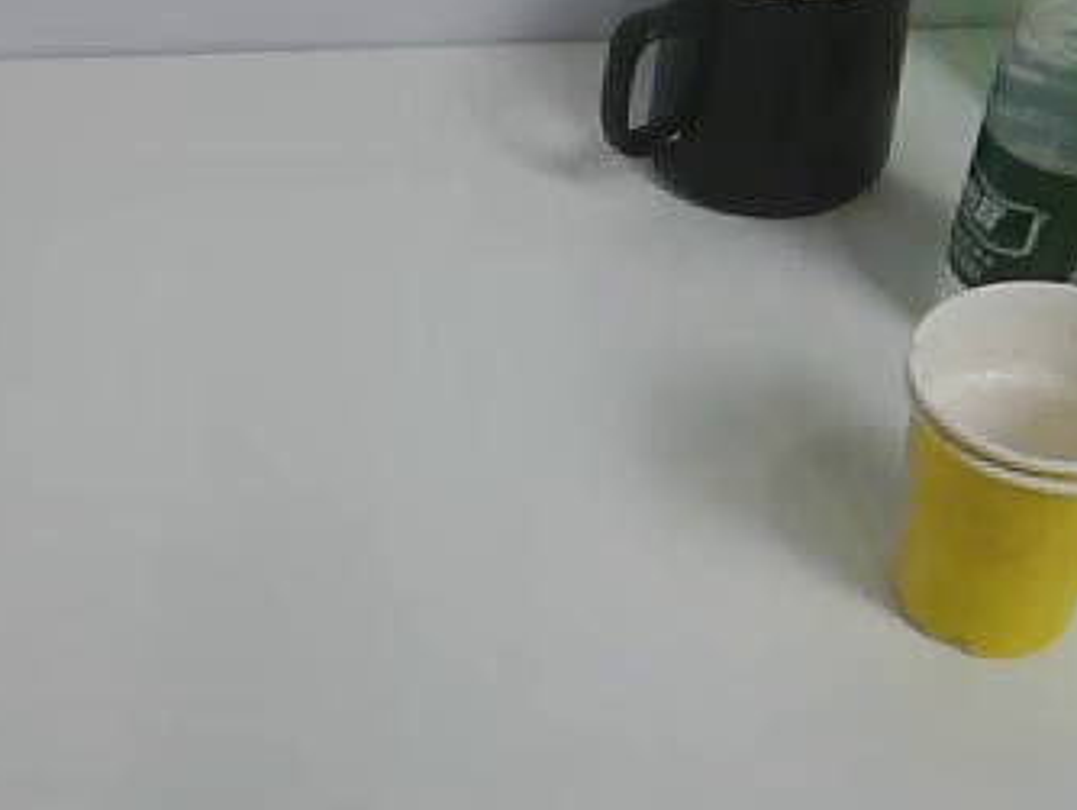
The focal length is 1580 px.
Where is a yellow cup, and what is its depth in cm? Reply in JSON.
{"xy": [1043, 469], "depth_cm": 38.3}
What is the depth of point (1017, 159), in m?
0.481
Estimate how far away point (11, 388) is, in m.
0.532
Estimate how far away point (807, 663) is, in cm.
43.8
